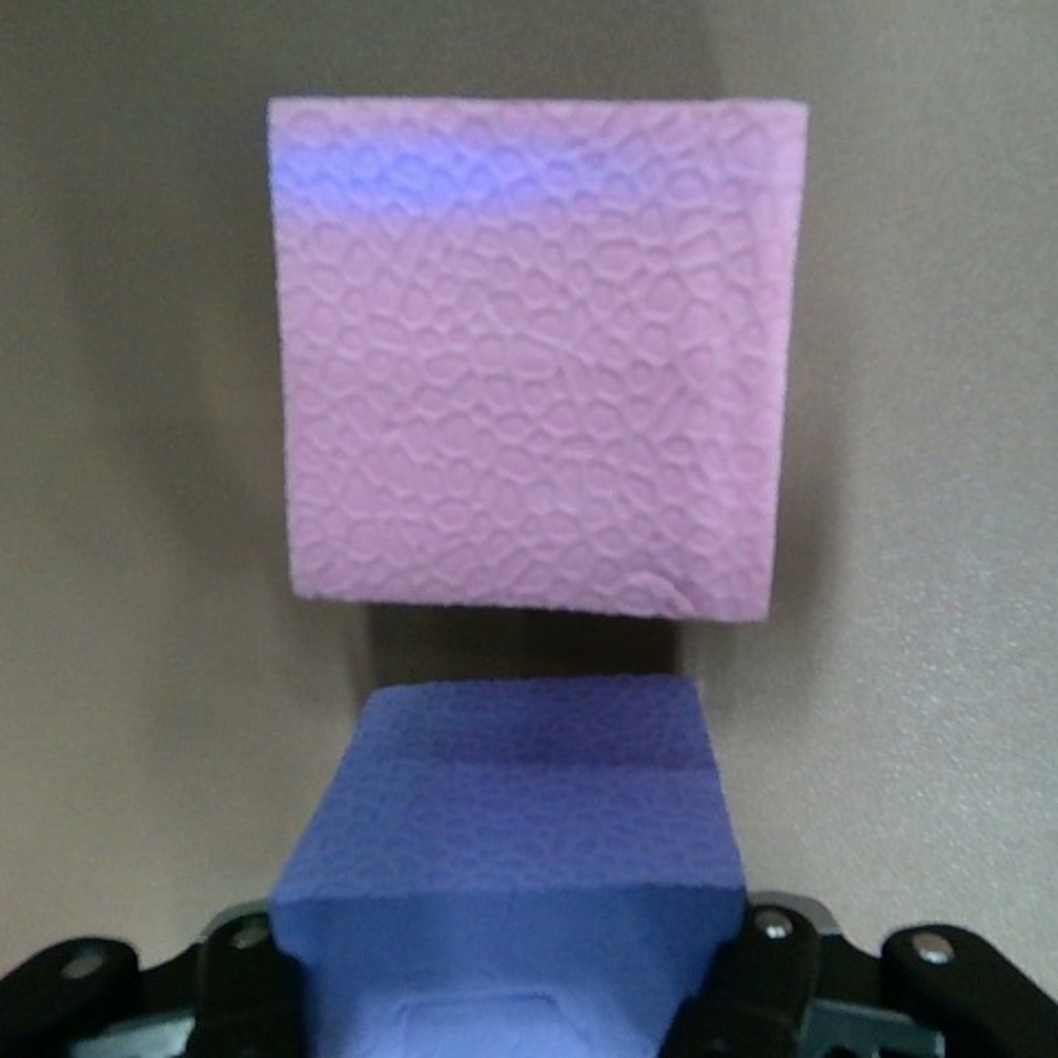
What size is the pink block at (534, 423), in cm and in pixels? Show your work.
Physical size ~ 5.9 cm
Endpoints: (533, 607), (537, 103)
Size in the image = sqrt((537 - 533)**2 + (607 - 103)**2) = 504 px
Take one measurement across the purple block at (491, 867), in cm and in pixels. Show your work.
Physical size ~ 5.8 cm
Endpoints: (287, 867), (739, 867)
Size in the image = 739 - 287 = 452 px
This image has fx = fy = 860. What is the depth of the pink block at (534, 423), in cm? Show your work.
Distance from the camera = focal length * physical size / size in the image = 860 * 5.9 / 504 = 10.1 cm
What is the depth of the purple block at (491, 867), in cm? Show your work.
Distance from the camera = focal length * physical size / size in the image = 860 * 5.8 / 452 = 11.0 cm
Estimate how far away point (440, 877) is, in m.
0.11
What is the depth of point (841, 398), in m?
0.16
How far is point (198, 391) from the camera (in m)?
0.17
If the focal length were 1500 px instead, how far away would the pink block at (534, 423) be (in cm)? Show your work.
Distance from the camera = focal length * physical size / size in the image = 1500 * 5.9 / 504 = 17.6 cm
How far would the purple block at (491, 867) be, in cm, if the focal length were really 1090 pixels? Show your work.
Distance from the camera = focal length * physical size / size in the image = 1090 * 5.8 / 452 = 14.0 cm
